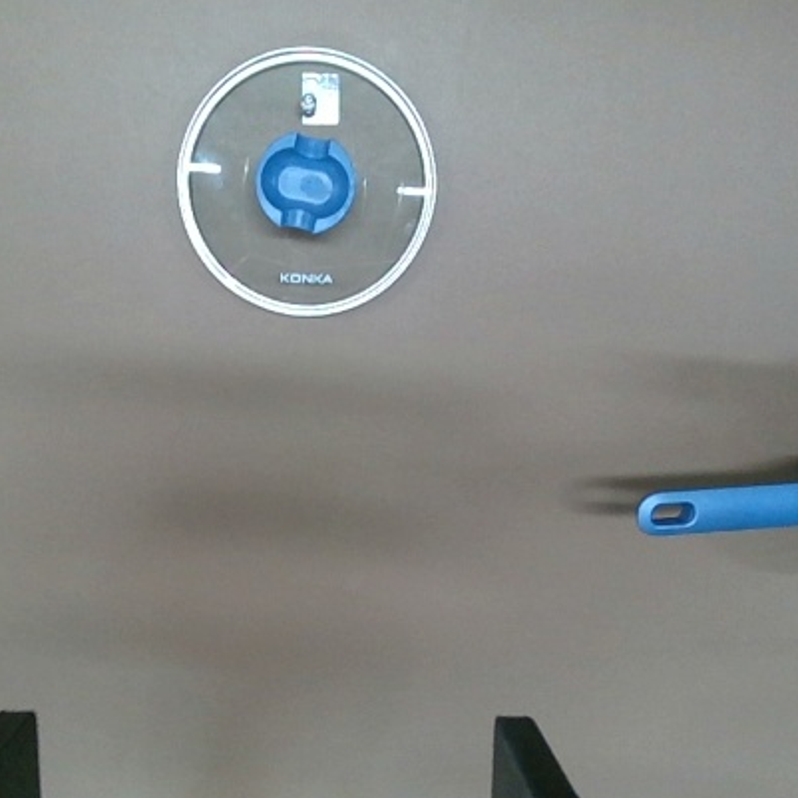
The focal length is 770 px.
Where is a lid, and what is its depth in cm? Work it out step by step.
Pixel: (305, 176)
Opposite edges: (306, 48), (306, 315)
Size in the image = 315 - 48 = 267 px
Physical size ≈ 17.1 cm
Depth = focal length * physical size / size in the image = 770 * 17.1 / 267 = 49.3 cm
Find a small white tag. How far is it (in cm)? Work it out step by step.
Pixel: (319, 102)
Opposite edges: (320, 74), (320, 124)
Size in the image = 124 - 74 = 50 px
Physical size ≈ 3.1 cm
Depth = focal length * physical size / size in the image = 770 * 3.1 / 50 = 47.7 cm
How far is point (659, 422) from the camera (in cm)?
56.7
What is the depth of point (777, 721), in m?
0.638
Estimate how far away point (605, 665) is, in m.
0.620
